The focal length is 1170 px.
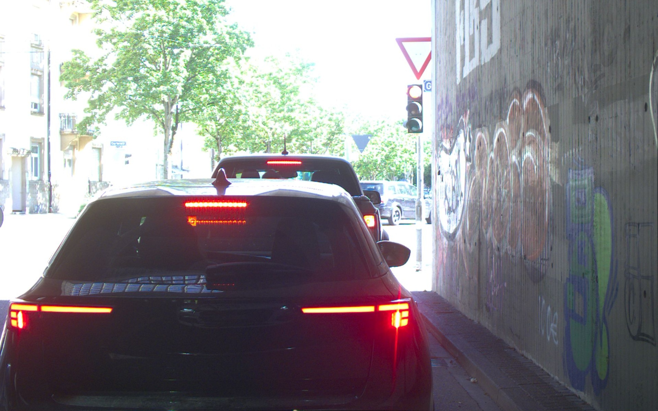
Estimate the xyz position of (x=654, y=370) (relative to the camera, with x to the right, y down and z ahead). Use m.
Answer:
(1.74, 0.89, 6.23)

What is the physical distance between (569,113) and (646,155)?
1950 millimetres

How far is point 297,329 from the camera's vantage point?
4.31 metres

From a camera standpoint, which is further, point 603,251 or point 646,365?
point 603,251

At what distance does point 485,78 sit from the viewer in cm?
1214

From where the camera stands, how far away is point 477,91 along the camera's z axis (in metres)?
12.7

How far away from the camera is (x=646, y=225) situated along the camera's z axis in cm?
639

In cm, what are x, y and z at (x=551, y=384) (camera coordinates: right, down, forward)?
(163, 132, 851)

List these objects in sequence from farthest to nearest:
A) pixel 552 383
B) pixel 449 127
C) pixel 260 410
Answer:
pixel 449 127, pixel 552 383, pixel 260 410

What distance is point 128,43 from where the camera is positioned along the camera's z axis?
59862mm

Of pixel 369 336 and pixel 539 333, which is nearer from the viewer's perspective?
pixel 369 336

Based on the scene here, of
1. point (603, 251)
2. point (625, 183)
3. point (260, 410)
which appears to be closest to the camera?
point (260, 410)

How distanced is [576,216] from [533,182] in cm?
174

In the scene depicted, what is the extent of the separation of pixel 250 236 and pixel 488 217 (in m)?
7.54

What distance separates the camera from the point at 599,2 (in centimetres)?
743

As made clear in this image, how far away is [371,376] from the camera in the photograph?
14.1 feet

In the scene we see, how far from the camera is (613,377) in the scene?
7141 mm

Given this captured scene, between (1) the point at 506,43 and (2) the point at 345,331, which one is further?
(1) the point at 506,43

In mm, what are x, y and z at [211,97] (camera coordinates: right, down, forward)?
(-5967, -5347, 60648)

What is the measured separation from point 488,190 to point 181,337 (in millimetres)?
8095

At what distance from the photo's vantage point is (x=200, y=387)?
167 inches

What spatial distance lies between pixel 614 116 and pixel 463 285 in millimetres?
6760

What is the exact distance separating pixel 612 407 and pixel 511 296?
3537 mm
